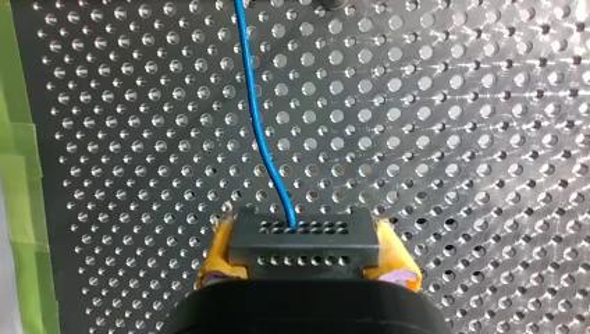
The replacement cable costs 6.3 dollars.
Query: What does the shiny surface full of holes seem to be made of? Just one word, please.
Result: Metal
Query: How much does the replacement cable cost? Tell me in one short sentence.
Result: The replacement cable costs 6.3 dollars.
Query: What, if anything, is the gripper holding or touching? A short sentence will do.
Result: It is holding a dark rectangular block with rows of small holes.
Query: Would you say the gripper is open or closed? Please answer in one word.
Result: Closed
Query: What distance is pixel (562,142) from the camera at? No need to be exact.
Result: 28 centimetres
